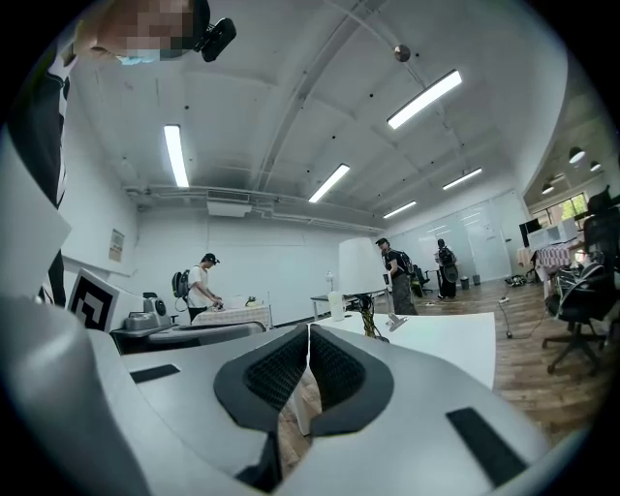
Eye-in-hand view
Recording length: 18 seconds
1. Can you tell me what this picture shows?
A wide fisheye view past a gripper's dark jaws into a bright room with a wooden floor, where several people stand near tables and equipment.
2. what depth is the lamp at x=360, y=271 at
1.3 feet
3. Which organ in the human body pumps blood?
The heart
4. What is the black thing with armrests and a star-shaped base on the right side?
It is an office chair.
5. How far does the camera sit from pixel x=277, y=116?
5.6 feet
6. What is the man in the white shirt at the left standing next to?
A table with a cloth
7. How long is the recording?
18 seconds
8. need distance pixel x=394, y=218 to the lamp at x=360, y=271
19.0 feet
